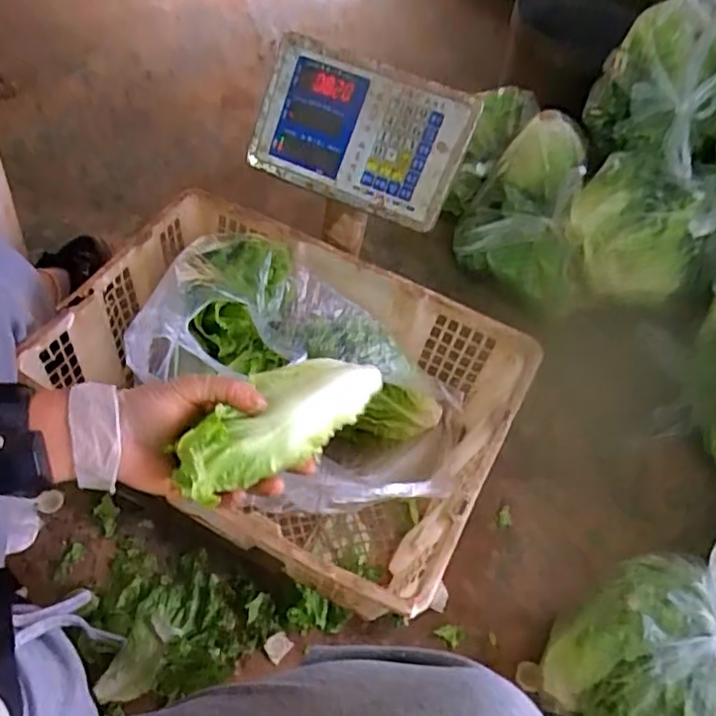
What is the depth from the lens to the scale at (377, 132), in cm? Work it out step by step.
Edges: (261, 99), (458, 168)
Physical span across the line of sight ≈ 24.6 cm
Span in pixels = √((458 − 261)² + (168 − 99)²) = 209 px
Focal length ≈ 630 px
Depth = focal length × physical span / span in pixels = 630 × 24.6 / 209 = 74.2 cm
